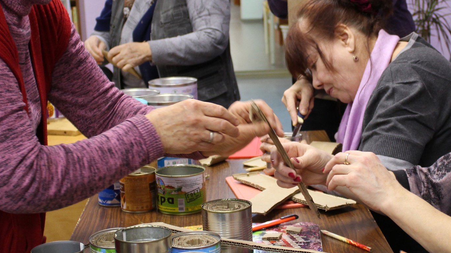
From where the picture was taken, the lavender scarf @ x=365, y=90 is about 88.0in away.
